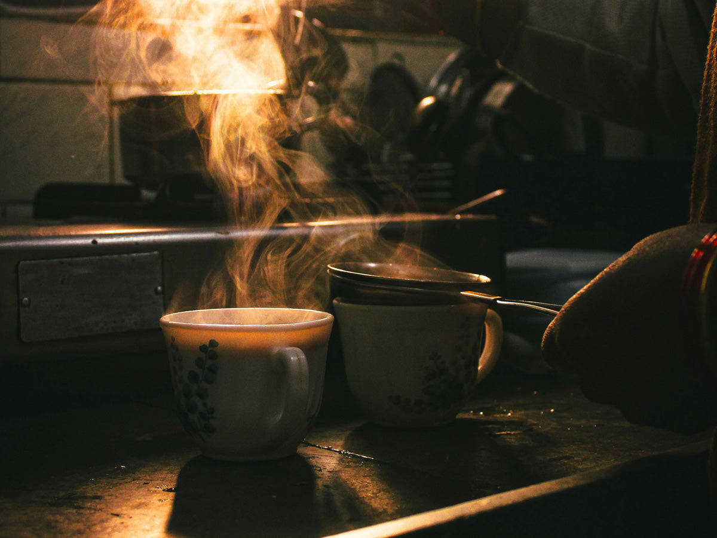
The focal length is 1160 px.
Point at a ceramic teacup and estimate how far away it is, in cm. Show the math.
Location: (247, 377)
Edges: (172, 377), (323, 377)
Apparent size = 323 - 172 = 151 px
Real size ≈ 7.4 cm
Distance = focal length * real size / apparent size = 1160 * 7.4 / 151 = 56.8 cm
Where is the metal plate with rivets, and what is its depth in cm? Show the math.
Location: (89, 295)
Edges: (18, 302), (161, 288)
Apparent size = sqrt((161 - 18)^2 + (302 - 288)^2) = 144 px
Real size ≈ 8.6 cm
Distance = focal length * real size / apparent size = 1160 * 8.6 / 144 = 69.3 cm
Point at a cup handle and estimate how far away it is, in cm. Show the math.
Location: (293, 390)
Edges: (288, 436), (293, 347)
Apparent size = sqrt((293 - 288)^2 + (436 - 347)^2) = 89 px
Real size ≈ 4.3 cm
Distance = focal length * real size / apparent size = 1160 * 4.3 / 89 = 56.0 cm
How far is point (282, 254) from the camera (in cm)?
77.0
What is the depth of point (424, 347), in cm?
63.5
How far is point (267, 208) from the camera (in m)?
0.823
